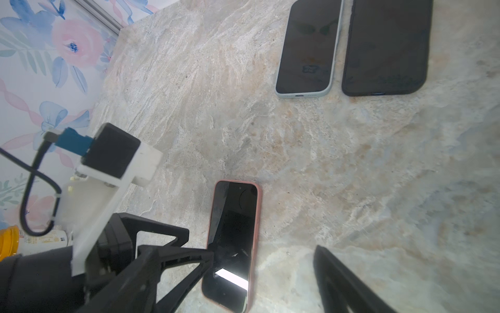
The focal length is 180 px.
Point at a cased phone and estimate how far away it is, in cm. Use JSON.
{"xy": [232, 238], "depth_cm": 23.7}
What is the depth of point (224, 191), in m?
0.257
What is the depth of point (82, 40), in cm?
58.2
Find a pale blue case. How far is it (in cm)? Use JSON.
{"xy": [308, 49], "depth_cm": 24.2}
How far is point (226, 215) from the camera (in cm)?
24.9
